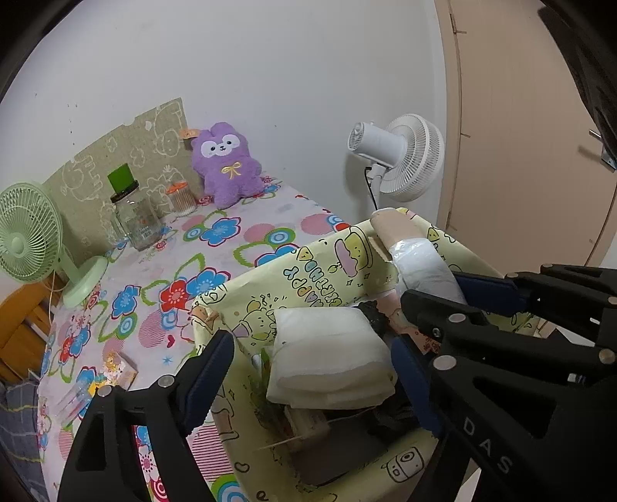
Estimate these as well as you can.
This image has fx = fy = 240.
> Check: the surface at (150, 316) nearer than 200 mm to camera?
No.
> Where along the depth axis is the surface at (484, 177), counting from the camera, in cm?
About 77.8 cm.
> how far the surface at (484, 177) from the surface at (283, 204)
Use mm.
About 921 mm.
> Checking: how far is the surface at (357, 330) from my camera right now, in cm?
About 14.3 cm.
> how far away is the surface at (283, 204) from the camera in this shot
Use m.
About 0.442 m.
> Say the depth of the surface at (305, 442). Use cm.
About 11.8 cm.
